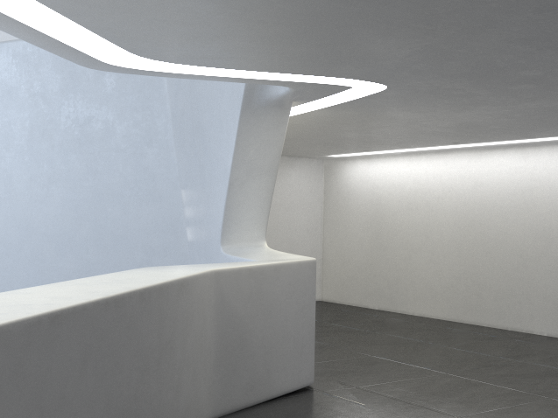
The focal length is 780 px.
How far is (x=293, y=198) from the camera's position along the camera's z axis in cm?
2051

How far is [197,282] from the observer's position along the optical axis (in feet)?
26.2

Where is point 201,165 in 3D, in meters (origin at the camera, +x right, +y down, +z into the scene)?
(-1.25, -0.71, 12.87)

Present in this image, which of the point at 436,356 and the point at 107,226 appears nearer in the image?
the point at 436,356

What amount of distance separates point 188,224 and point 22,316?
31.2 feet

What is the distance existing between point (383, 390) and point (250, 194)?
3582mm

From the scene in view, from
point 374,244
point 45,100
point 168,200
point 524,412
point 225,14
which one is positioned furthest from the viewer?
point 374,244

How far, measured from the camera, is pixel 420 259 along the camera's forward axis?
1799 centimetres

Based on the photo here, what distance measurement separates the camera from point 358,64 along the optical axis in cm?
805

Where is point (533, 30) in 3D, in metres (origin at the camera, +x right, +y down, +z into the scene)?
(2.16, -1.52, 6.50)

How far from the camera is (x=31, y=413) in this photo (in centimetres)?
455

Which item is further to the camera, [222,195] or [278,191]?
[278,191]

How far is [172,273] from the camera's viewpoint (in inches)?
311

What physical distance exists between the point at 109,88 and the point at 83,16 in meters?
9.38

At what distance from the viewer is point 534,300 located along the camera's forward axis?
15.3 meters

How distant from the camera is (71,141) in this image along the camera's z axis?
617 inches

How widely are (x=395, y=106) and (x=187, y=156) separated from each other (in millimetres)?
4221

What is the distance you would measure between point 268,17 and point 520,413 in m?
5.66

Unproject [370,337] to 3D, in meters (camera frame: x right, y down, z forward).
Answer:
(1.74, 2.45, 14.70)

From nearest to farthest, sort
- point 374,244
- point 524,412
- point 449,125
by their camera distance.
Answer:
point 524,412, point 449,125, point 374,244

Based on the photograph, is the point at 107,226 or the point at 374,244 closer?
the point at 107,226

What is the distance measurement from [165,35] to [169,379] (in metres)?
3.04

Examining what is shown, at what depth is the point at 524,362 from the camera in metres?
12.2
